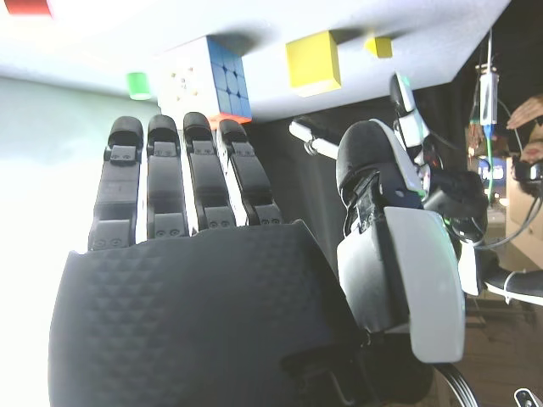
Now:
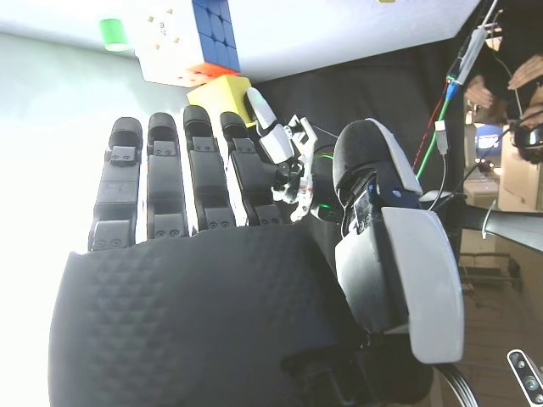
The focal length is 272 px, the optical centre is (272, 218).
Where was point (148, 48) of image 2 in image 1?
[169, 100]
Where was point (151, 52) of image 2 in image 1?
[172, 102]
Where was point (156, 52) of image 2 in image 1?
[176, 103]
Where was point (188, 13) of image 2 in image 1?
[207, 71]
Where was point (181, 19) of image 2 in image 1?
[201, 76]
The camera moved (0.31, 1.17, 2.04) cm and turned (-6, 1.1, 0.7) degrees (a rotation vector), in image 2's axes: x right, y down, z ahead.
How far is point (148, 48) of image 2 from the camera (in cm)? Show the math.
In image 1: (169, 100)
Lens distortion: too large to triangulate
Depth ≈ 31.2 cm
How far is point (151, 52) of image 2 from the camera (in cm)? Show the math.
In image 1: (172, 102)
Lens distortion: too large to triangulate
Depth ≈ 31.2 cm
